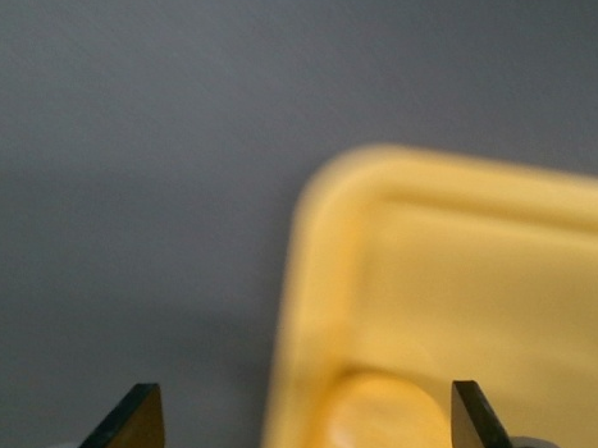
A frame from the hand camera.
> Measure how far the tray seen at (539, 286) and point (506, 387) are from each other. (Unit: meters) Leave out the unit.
0.050
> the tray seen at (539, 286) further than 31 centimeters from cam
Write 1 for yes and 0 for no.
0
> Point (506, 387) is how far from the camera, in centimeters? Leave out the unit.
22.1
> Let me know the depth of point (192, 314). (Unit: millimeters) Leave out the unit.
247
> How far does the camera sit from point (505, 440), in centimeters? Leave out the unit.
11.2
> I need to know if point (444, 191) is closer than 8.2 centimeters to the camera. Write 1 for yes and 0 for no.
0
